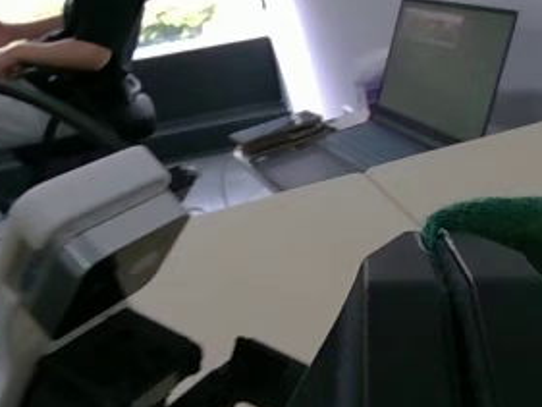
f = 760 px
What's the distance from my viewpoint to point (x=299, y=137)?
Point (x=299, y=137) lies at roughly 125.1cm from the camera.
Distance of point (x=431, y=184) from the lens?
In this image, the depth of point (x=431, y=184) is roughly 69.3cm.
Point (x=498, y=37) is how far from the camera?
Point (x=498, y=37) is at a depth of 96.7cm.
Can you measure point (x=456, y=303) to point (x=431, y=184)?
The direct distance between point (x=456, y=303) and point (x=431, y=184) works out to 63.3cm.
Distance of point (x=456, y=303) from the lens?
The distance from the camera to point (x=456, y=303) is 7.4cm.
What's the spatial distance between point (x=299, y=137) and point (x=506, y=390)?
Between point (x=299, y=137) and point (x=506, y=390), the distance is 119.6cm.
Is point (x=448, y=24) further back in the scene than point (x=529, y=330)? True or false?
true
